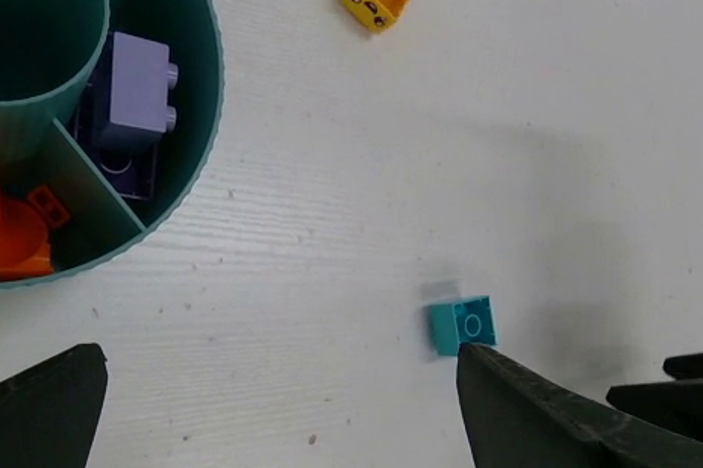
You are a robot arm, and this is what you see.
In a left-right mirrored copy of the photo, which side of the lilac lego at (135, 74) is the small teal lego at (462, 321) on, right or left? -> Left.
Compared with panning right, does panning the camera left carry more or less chance of the small teal lego at (462, 321) blocking the middle of the view? -> Less.
Starting from the middle of the photo, should the arm slide right or left to touch the lilac lego at (135, 74)? -> Left.
